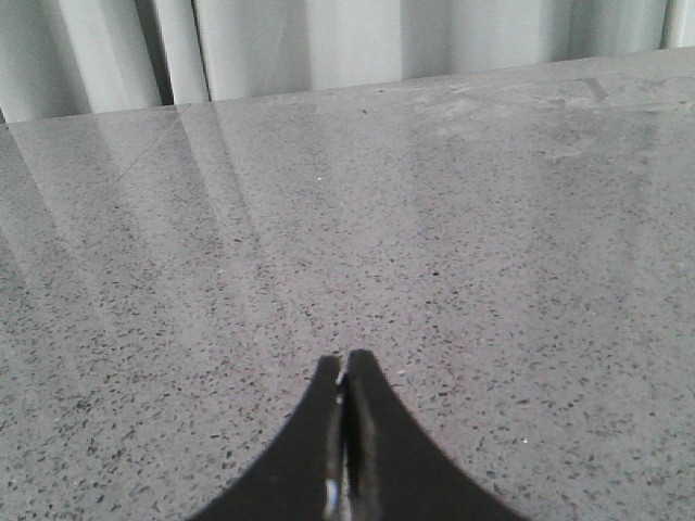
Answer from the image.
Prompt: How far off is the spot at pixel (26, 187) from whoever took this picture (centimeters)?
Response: 47.9 centimeters from the camera.

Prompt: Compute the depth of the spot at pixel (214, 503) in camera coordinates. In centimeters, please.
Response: Estimated at 6.5 centimeters.

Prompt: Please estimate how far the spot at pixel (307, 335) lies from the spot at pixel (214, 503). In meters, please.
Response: It comes to 0.185 meters.

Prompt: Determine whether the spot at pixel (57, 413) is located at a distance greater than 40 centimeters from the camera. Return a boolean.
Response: False

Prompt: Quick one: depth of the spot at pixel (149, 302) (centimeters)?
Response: Roughly 29.0 centimeters.

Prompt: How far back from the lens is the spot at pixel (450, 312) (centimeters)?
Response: Its depth is about 25.2 centimeters.

